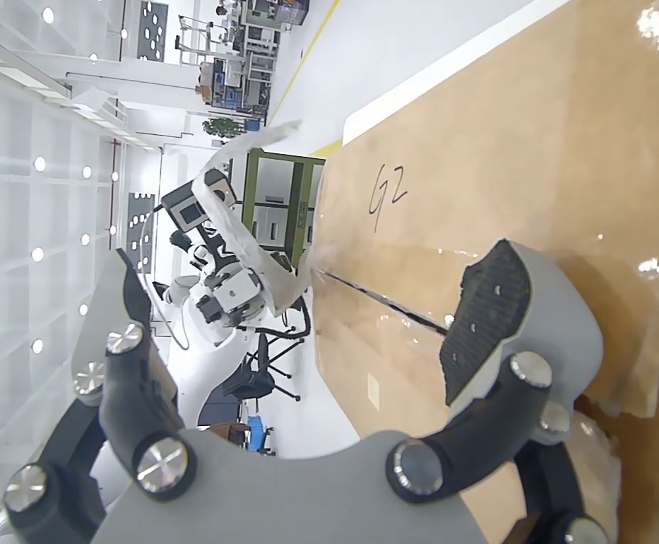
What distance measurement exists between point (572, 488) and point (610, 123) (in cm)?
8.7

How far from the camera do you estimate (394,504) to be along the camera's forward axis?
5.4 cm

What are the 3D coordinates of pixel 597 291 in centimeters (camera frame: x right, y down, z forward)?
(7.1, 0.5, 9.0)

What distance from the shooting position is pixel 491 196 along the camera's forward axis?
0.124 m

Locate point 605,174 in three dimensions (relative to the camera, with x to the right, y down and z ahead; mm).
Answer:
(73, -25, 86)

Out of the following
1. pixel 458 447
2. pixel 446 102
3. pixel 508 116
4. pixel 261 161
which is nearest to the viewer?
pixel 458 447

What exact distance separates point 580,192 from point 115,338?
0.129 m

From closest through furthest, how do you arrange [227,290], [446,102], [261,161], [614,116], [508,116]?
1. [614,116]
2. [508,116]
3. [446,102]
4. [227,290]
5. [261,161]

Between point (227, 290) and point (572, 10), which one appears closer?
point (572, 10)

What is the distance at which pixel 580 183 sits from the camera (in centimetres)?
9.3

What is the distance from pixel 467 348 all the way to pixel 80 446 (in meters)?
0.093

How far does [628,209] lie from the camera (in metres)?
0.081

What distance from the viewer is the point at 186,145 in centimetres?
574.9

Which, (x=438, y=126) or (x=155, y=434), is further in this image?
(x=438, y=126)

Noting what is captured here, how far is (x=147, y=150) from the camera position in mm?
5864

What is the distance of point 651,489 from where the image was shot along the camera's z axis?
8.3 cm

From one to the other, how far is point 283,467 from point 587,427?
82mm

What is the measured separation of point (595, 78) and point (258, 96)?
583.5cm

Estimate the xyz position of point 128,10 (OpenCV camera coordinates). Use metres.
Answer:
(-3.669, -4.728, 5.195)

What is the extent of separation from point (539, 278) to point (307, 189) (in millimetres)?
1924

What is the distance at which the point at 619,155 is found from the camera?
0.271 ft

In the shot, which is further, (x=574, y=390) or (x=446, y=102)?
(x=446, y=102)

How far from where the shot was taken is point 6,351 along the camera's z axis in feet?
13.421
